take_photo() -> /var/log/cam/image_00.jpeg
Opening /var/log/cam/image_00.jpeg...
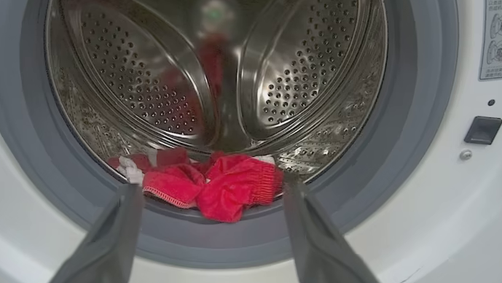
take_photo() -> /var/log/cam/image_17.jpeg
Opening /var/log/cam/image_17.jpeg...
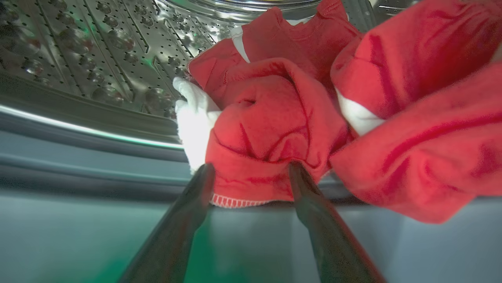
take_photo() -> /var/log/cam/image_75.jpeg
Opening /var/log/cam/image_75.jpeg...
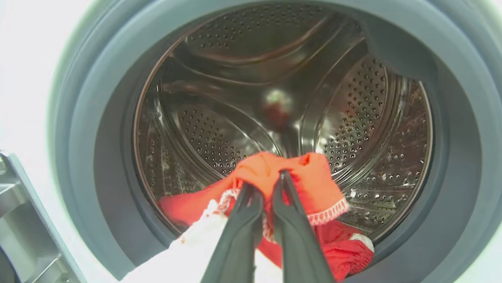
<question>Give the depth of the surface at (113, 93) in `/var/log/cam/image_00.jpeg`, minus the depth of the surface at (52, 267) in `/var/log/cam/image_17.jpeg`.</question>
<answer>21.7 in.</answer>
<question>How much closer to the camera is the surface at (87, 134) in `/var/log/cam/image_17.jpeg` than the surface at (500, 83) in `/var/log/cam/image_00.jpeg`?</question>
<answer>6.6 in.</answer>
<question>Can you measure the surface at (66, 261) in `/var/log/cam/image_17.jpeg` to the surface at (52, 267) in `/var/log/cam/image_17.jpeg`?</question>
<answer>Approximately 0.2 in.</answer>
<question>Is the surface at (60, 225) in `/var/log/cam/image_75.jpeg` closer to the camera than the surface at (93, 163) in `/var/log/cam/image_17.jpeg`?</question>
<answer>No.</answer>
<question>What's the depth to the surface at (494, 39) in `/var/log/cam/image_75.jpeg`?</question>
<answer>Approximately 4.7 in.</answer>
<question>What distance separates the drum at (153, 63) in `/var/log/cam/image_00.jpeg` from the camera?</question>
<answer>Approximately 24.1 in.</answer>
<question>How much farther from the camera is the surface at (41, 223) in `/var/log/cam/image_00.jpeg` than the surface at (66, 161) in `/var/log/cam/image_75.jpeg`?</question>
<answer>4.8 in.</answer>
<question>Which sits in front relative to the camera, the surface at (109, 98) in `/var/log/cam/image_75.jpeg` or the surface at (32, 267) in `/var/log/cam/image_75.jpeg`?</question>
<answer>The surface at (109, 98) in `/var/log/cam/image_75.jpeg`.</answer>
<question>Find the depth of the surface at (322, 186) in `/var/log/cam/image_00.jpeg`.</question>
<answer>Approximately 13.9 in.</answer>
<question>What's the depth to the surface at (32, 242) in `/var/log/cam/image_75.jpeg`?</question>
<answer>Approximately 8.0 in.</answer>
